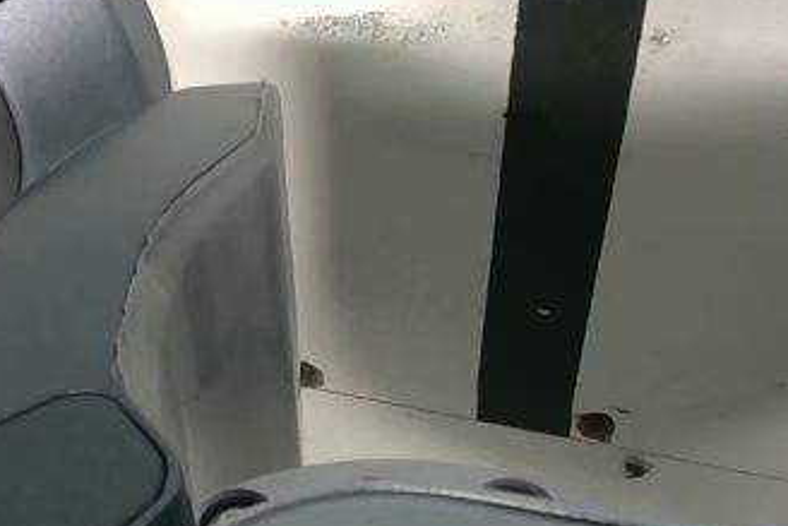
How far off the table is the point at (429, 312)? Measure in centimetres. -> It's 0.0 cm up.
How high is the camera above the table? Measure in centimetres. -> The camera is at 15.1 cm.
